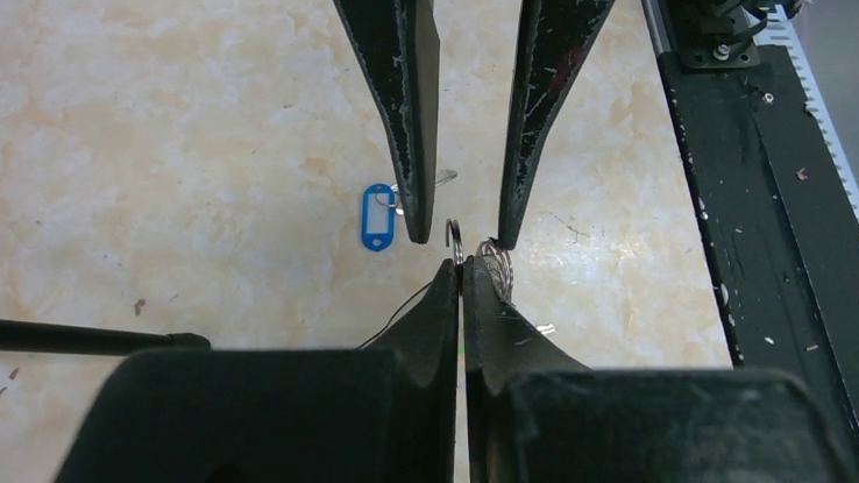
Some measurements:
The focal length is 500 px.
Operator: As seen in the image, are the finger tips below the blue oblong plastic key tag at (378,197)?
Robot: Yes
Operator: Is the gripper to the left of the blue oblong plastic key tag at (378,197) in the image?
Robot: No
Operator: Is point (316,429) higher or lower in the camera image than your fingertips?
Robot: Lower
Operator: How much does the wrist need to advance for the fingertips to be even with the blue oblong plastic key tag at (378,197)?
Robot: ~15.2 centimeters
